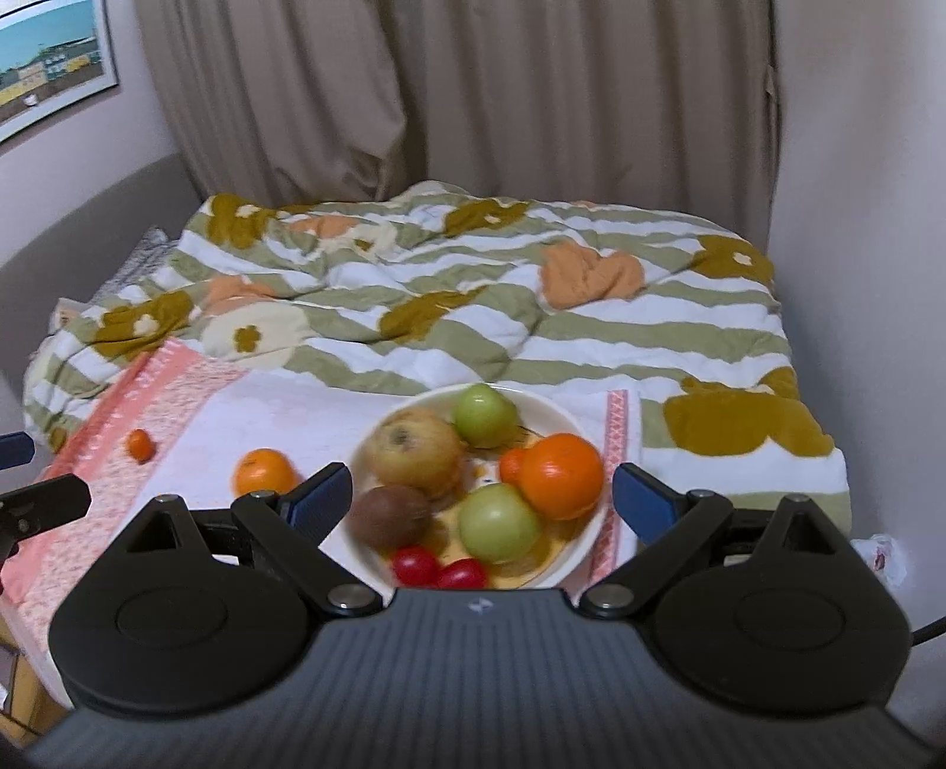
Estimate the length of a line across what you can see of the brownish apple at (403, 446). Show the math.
Physical size ≈ 7.3 cm
Edges: (369, 437), (464, 463)
Size in pixels = sqrt((464 - 369)^2 + (463 - 437)^2) = 98 px
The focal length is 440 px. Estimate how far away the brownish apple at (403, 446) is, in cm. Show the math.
Depth = focal length * physical size / size in pixels = 440 * 7.3 / 98 = 32.8 cm
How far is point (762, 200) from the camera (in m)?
1.018
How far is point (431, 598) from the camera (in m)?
0.057
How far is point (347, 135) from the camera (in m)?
1.226
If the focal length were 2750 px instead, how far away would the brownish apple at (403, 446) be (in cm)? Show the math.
Depth = focal length * physical size / size in pixels = 2750 * 7.3 / 98 = 204.8 cm
